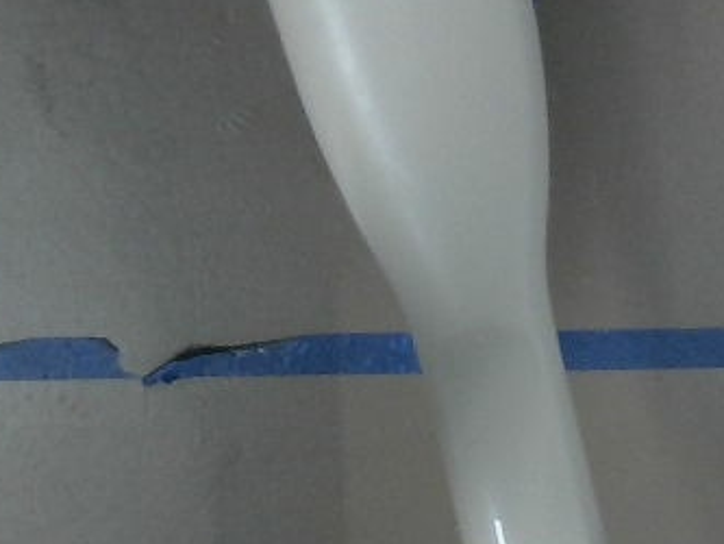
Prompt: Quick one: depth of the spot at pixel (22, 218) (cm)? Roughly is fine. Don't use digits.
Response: Twenty-one centimetres.

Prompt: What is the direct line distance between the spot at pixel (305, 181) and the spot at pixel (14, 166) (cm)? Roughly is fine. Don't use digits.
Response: Six centimetres.

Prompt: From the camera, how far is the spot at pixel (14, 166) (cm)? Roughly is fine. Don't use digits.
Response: Twenty-one centimetres.

